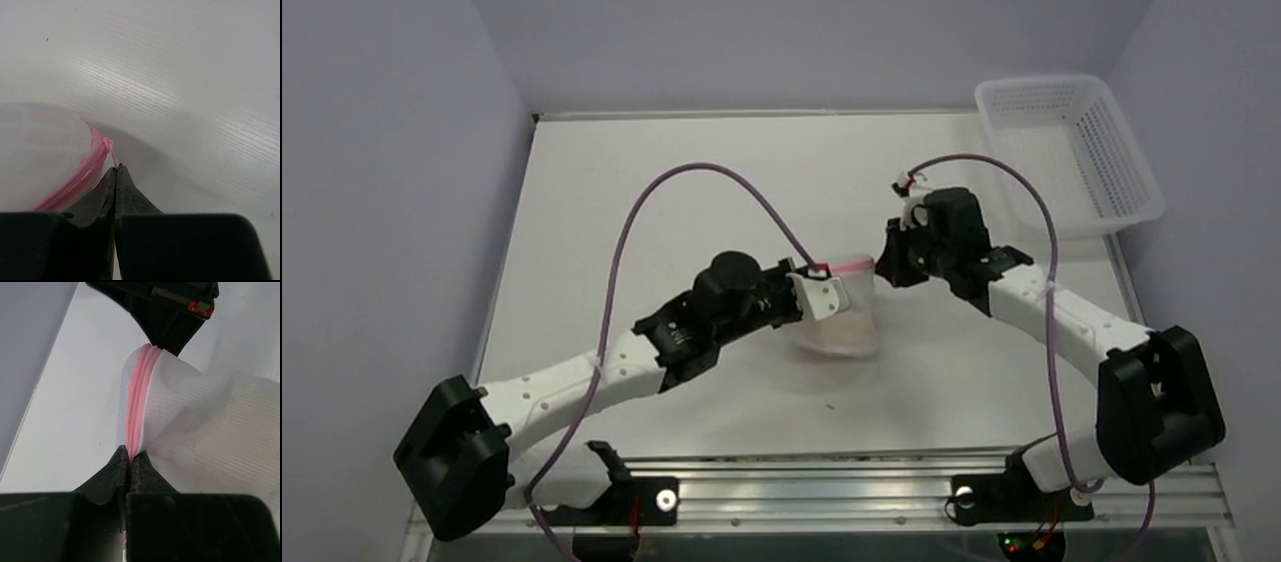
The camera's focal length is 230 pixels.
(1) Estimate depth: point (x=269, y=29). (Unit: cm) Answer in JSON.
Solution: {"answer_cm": 20.9}
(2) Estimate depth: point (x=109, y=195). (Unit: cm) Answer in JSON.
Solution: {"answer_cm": 9.5}
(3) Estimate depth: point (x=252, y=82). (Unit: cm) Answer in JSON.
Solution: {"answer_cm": 21.3}
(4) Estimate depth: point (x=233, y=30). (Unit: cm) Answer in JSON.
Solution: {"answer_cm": 21.5}
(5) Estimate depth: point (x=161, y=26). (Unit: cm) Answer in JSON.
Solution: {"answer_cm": 23.0}
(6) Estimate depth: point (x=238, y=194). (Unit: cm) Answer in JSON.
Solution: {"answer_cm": 21.9}
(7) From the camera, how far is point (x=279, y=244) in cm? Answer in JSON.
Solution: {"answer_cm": 21.3}
